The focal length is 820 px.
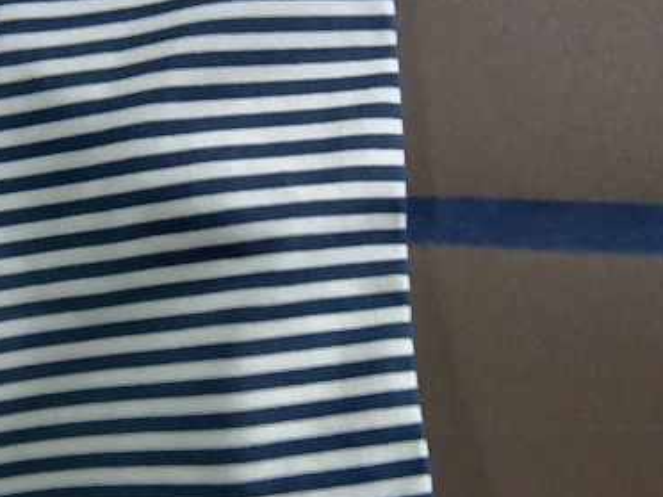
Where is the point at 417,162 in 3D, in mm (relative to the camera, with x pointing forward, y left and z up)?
(172, -18, 18)

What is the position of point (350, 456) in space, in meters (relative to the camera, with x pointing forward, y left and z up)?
(0.159, -0.003, -0.039)

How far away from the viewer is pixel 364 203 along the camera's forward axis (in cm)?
16.2

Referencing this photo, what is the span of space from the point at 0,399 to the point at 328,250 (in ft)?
0.25

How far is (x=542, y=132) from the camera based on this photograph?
0.562 ft

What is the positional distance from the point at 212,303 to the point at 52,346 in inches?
1.43

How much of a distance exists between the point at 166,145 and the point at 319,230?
35 millimetres

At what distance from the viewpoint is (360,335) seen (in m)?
0.16

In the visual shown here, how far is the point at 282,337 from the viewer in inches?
6.29

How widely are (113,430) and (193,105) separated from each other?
2.64 inches

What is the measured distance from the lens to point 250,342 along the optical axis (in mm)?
159

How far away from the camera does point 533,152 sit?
171 mm

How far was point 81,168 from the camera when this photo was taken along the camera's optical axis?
165mm

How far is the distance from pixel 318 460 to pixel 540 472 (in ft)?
0.14

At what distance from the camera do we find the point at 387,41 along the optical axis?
0.17 meters

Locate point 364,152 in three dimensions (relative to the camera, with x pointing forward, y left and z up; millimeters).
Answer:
(163, -6, 19)

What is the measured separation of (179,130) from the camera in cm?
16.2

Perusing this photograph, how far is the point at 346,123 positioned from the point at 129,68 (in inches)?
1.84
